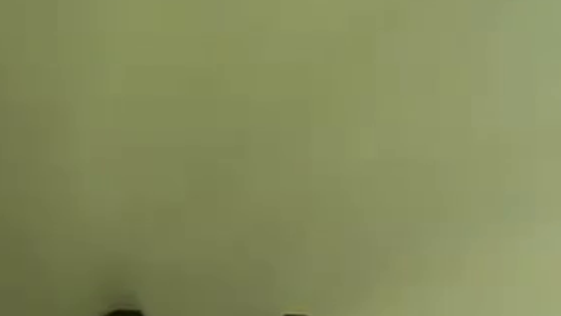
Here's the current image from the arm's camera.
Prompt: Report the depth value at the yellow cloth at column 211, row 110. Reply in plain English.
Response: Its depth is about 105 mm.

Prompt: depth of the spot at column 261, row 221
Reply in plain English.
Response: 111 mm.

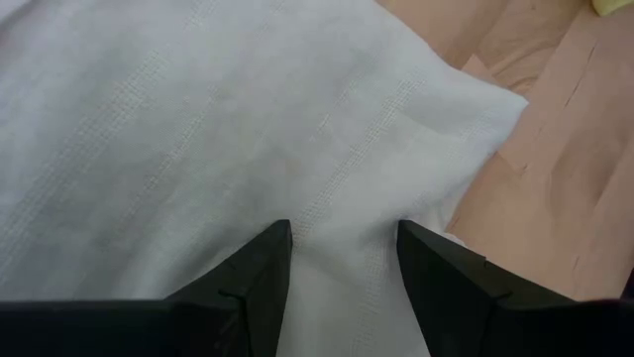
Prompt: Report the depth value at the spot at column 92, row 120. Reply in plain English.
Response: Its depth is about 89 mm.

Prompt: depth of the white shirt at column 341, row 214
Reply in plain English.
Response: 108 mm.

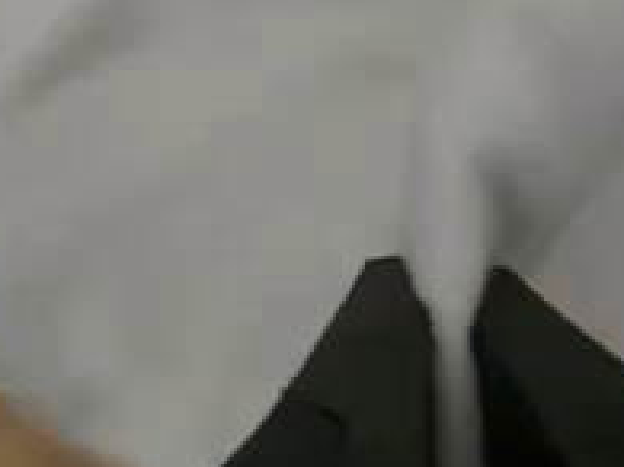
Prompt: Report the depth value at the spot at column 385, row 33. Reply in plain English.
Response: Its depth is about 270 mm.

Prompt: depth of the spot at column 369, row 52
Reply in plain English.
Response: 269 mm.

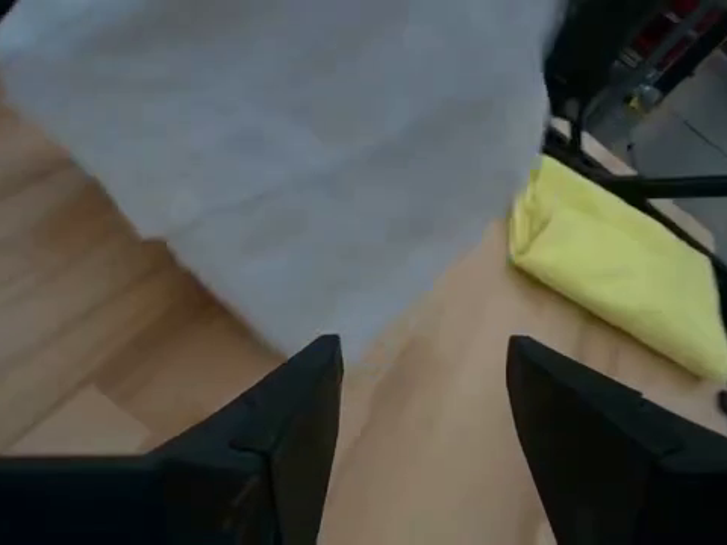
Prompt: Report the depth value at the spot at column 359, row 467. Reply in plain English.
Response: Its depth is about 295 mm.

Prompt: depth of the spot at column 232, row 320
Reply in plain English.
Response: 316 mm.

